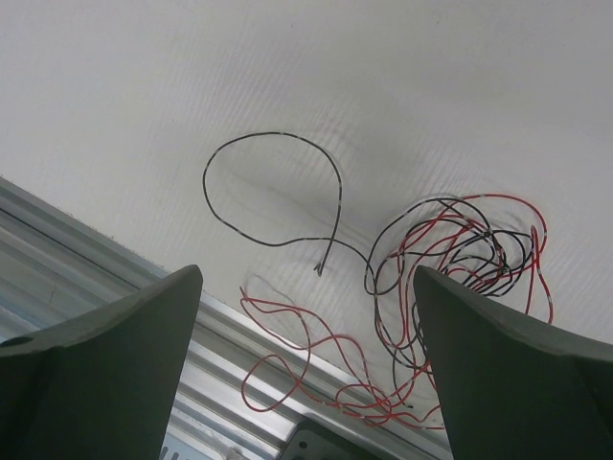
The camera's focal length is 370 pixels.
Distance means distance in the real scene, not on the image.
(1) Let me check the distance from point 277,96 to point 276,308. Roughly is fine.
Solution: They're about 15 cm apart.
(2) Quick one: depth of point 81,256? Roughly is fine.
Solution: 30 cm or so.
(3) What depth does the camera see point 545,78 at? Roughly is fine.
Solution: Its depth is about 22 cm.
